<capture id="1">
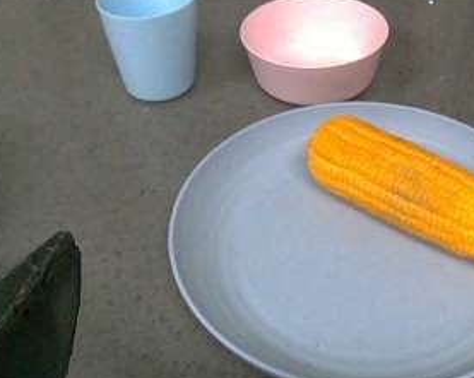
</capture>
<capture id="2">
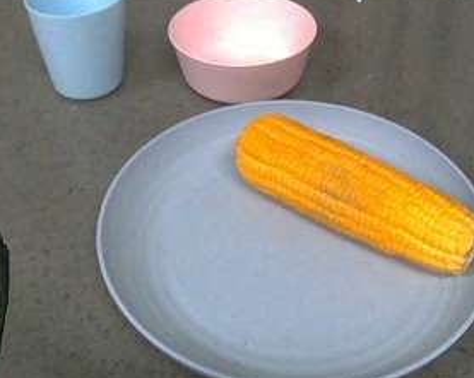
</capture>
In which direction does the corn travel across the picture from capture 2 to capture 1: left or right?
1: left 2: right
2
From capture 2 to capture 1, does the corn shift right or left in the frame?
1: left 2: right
2
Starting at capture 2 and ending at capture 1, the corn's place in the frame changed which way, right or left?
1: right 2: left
1
